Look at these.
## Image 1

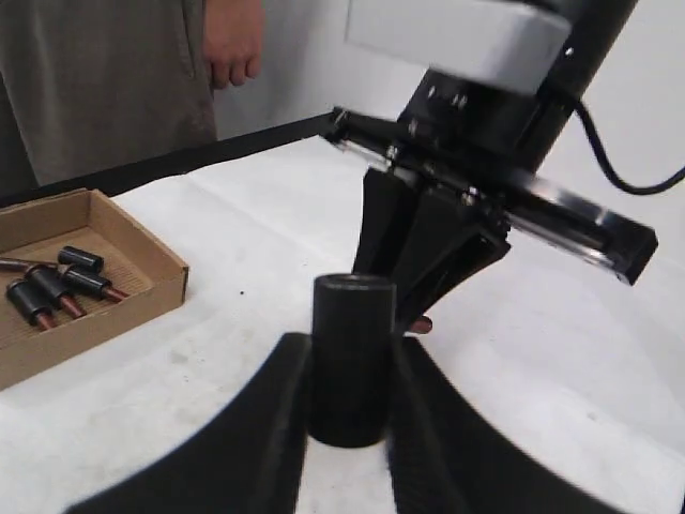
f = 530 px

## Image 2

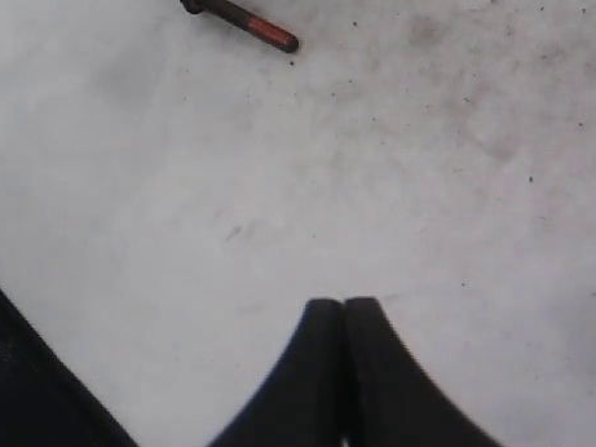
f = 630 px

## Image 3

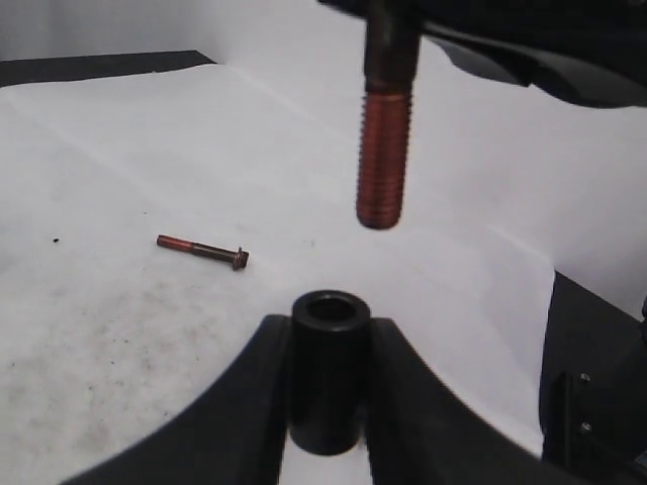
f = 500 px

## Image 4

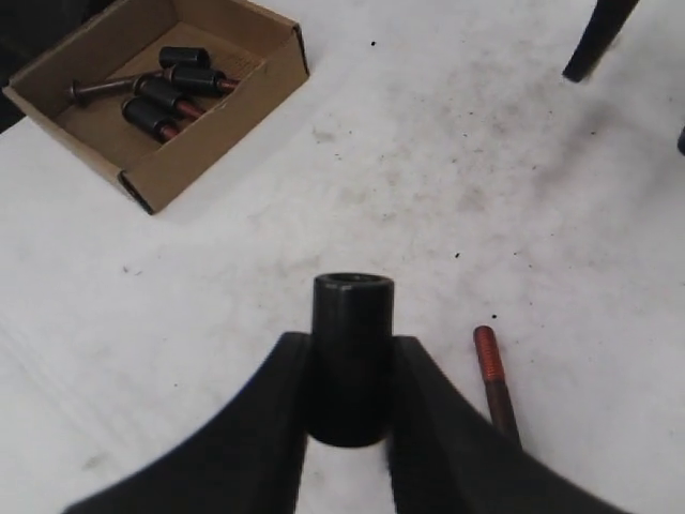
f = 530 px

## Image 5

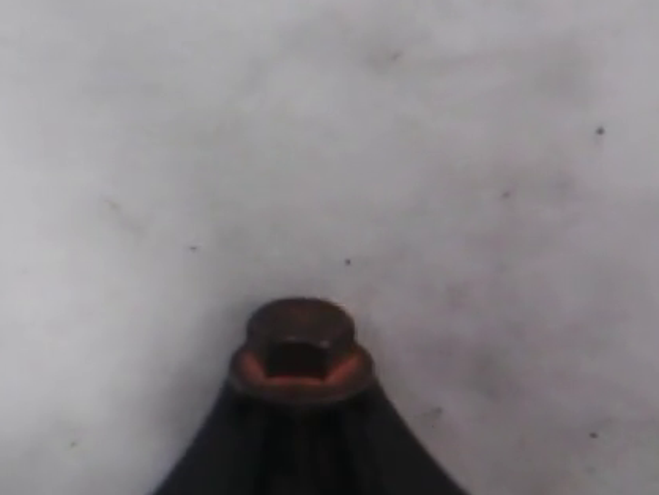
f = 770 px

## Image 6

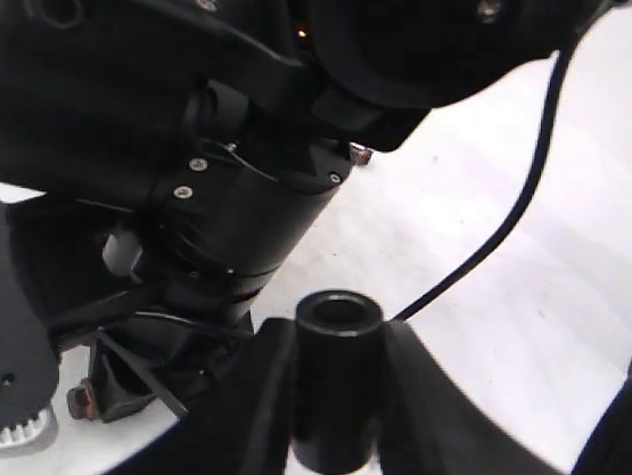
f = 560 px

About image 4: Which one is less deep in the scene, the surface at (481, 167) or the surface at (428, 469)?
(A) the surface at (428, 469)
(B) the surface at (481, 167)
(A) the surface at (428, 469)
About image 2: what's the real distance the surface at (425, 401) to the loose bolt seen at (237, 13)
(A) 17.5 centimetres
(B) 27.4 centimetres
(B) 27.4 centimetres
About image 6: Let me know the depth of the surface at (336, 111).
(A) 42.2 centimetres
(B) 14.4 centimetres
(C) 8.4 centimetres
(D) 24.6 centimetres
(B) 14.4 centimetres
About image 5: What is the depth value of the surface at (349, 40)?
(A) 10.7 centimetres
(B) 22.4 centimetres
(A) 10.7 centimetres
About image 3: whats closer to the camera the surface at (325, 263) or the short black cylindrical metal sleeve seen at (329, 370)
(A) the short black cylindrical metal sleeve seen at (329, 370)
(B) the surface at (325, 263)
(A) the short black cylindrical metal sleeve seen at (329, 370)
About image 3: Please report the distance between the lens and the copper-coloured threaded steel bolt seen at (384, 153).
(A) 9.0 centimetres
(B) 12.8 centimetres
(A) 9.0 centimetres
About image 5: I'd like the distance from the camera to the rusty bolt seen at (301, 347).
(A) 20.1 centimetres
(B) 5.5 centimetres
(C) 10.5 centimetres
(C) 10.5 centimetres
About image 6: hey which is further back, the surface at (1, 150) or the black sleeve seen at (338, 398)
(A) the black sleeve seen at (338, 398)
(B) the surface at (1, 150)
(B) the surface at (1, 150)
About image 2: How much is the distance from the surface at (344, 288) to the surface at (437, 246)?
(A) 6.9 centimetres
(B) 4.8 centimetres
(B) 4.8 centimetres
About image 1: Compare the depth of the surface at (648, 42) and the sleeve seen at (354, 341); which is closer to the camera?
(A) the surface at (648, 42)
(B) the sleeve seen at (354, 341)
(B) the sleeve seen at (354, 341)
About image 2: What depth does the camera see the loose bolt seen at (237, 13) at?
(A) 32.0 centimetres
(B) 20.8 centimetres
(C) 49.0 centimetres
(A) 32.0 centimetres
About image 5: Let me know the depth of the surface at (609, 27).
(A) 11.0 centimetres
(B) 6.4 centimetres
(A) 11.0 centimetres
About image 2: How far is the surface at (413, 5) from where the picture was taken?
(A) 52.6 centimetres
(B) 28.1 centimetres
(B) 28.1 centimetres
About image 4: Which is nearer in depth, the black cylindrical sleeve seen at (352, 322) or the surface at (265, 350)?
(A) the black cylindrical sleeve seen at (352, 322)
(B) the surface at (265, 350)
(A) the black cylindrical sleeve seen at (352, 322)
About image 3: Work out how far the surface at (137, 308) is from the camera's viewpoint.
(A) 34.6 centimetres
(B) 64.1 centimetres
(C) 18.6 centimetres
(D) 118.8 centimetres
(A) 34.6 centimetres
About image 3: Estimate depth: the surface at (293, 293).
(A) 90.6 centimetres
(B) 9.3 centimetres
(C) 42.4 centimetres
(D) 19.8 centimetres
(C) 42.4 centimetres
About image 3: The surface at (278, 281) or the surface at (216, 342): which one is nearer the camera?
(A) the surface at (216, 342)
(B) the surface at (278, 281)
(A) the surface at (216, 342)
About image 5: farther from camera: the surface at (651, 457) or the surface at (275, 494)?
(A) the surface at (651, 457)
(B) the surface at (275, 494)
(A) the surface at (651, 457)
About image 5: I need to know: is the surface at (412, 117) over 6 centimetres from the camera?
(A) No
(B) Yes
(B) Yes
